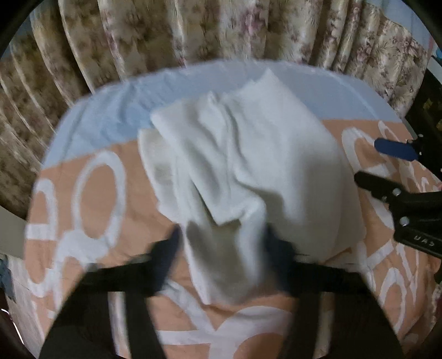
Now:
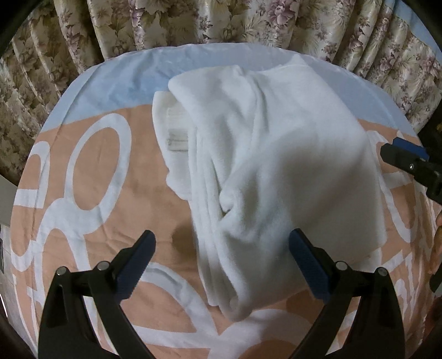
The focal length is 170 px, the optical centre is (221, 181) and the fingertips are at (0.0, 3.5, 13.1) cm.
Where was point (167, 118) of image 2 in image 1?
[152, 152]
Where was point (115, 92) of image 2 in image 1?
[104, 128]
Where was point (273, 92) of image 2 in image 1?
[244, 113]
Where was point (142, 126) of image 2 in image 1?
[132, 160]
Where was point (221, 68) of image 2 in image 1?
[196, 99]
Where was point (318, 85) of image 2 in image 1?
[286, 98]
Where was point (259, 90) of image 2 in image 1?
[230, 116]
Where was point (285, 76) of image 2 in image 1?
[256, 94]
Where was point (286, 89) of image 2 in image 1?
[256, 107]
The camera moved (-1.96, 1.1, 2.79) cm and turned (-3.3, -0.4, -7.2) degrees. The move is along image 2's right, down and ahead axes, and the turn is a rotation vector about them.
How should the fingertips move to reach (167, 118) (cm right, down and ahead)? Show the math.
In image 1: (152, 152)
Lens distortion: too large to triangulate
Estimated depth ~ 16.9 cm
Right of the camera ~ -5.9 cm
Down from the camera ~ -6.8 cm
Offset = (right, down, depth) - fingertips = (-5.9, -6.8, 16.9) - (0.0, 3.5, 13.1) = (-5.9, -10.3, 3.8) cm
Is that point where the fingertips would close? no
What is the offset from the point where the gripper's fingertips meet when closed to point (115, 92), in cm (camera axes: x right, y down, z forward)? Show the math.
In image 1: (104, 128)
Lens distortion: too large to triangulate
Estimated depth ~ 20.8 cm
Right of the camera ~ -17.3 cm
Down from the camera ~ -14.5 cm
Offset = (right, down, depth) - fingertips = (-17.3, -14.5, 20.8) - (0.0, 3.5, 13.1) = (-17.3, -18.0, 7.7) cm
Is that point where the fingertips would close? no
